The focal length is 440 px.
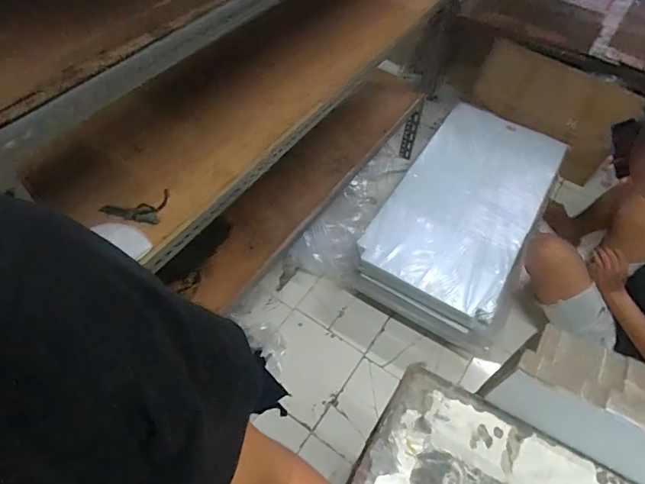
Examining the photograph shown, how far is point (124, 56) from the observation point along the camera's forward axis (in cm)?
54.0

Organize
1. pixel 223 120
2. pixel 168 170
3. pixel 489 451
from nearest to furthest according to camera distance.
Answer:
pixel 489 451
pixel 168 170
pixel 223 120

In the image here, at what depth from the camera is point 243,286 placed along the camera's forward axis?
1212mm

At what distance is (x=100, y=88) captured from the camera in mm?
529

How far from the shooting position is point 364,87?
5.054 feet

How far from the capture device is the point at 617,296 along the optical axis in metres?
1.31

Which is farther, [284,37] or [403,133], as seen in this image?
[403,133]

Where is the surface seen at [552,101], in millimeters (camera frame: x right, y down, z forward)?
(947, -577, 1811)

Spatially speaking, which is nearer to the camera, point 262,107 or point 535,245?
point 262,107

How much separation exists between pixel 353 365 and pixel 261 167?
0.78 metres

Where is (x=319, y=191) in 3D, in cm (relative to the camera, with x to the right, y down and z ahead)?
(-1.0, -15.3, 135.1)

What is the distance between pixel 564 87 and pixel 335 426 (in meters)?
1.56

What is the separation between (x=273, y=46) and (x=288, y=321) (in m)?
0.86

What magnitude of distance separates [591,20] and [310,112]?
4.908ft

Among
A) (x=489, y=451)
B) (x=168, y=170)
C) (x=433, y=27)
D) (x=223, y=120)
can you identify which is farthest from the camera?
(x=433, y=27)

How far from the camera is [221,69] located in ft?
3.40

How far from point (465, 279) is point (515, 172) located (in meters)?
0.51

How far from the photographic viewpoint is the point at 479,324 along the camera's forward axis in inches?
51.80

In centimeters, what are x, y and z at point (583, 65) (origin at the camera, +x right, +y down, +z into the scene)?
(99.9, -67.6, 168.2)

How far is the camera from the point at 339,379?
1406mm

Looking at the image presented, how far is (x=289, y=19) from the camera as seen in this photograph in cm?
108.1

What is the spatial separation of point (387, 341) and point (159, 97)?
1.00m

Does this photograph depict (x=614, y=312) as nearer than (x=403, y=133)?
Yes
